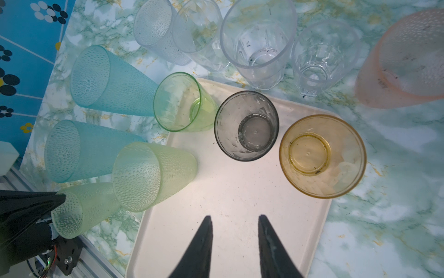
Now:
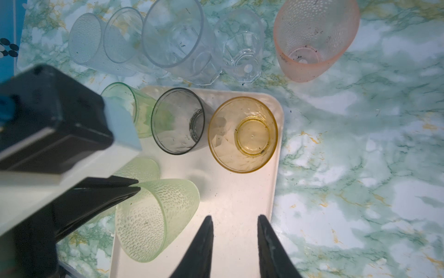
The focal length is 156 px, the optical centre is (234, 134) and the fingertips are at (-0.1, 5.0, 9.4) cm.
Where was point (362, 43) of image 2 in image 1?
out of view
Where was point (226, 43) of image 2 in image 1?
[300, 52]
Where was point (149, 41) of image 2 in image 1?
[227, 36]
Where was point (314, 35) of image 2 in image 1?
[401, 61]
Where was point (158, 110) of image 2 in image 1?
[223, 109]
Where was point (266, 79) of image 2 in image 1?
[332, 96]
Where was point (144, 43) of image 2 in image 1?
[223, 38]
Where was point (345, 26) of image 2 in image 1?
out of view
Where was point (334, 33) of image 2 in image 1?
[434, 64]
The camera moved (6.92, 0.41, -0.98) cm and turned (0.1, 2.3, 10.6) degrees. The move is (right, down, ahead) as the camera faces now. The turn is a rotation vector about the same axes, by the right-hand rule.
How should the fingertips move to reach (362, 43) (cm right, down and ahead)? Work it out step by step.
Match in image 1: out of view, so can't triangulate
Depth ≈ 20.3 cm
Right of the camera ≈ 16.6 cm
Down from the camera ≈ -11.2 cm
Offset = (right, down, depth) - fingertips = (16.6, -11.2, 20.3) - (-0.1, 5.0, 9.4) = (16.7, -16.2, 10.9) cm
Would closing now pinch that exact spot? no
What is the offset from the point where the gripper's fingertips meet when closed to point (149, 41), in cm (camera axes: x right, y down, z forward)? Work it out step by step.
Match in image 1: (227, 36)
Lens distortion: small
Without the rotation = (227, 36) rotated by (-0.1, -2.3, -10.6) degrees = (203, 39)
Shift in x = 203 - 149 = 54 px
Pixels from centre = 203 - 234 = -31 px
Depth = (focal length · move right - pixels from centre · move ahead) / shift = (156 · 6.92 - (-31) · (-0.98)) / 54 = (1079.52 - 30.38) / 54 = 1049.14 / 54 = 19.4 cm
Right of the camera ≈ -10.6 cm
Down from the camera ≈ -10.9 cm
Offset = (right, down, depth) - fingertips = (-10.6, -10.9, 19.4) - (-0.1, 5.0, 9.4) = (-10.5, -15.9, 10.0) cm
Would closing now pinch that exact spot? no
